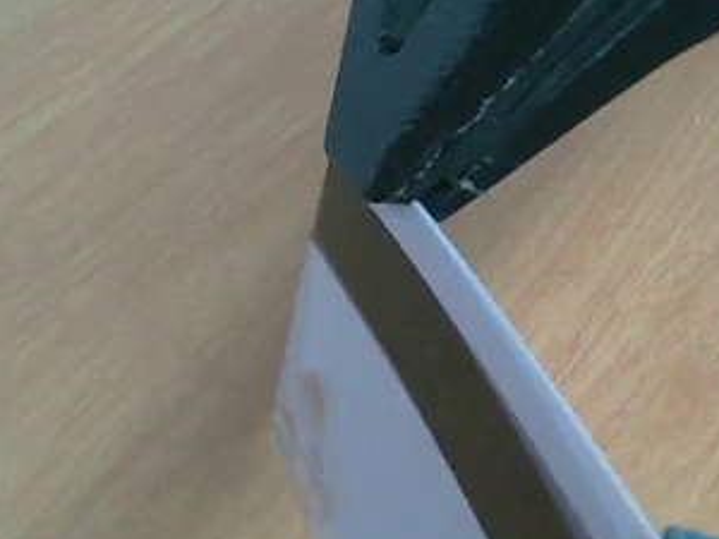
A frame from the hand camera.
How long would a straight line from the surface at (x=284, y=504) to the surface at (x=3, y=207) be? Measure in centimeters. Number only.
15.4
Tell me how far into the scene the surface at (x=3, y=207) sits, measured from the camera. Measure in centimeters. Number only.
33.5
How far away from the viewer does the surface at (x=56, y=125) sit? Measure in centimeters. Number only.
36.0
Determine the distance from the surface at (x=655, y=130) to the surface at (x=56, y=125). Measure in centimeters. Number only.
21.3
Which is farther away in this picture, the surface at (x=284, y=504) or the surface at (x=655, y=130)?
surface at (x=655, y=130)
How far is the surface at (x=173, y=25) from the surface at (x=667, y=427)? Measure in centimeters. Number only.
25.5
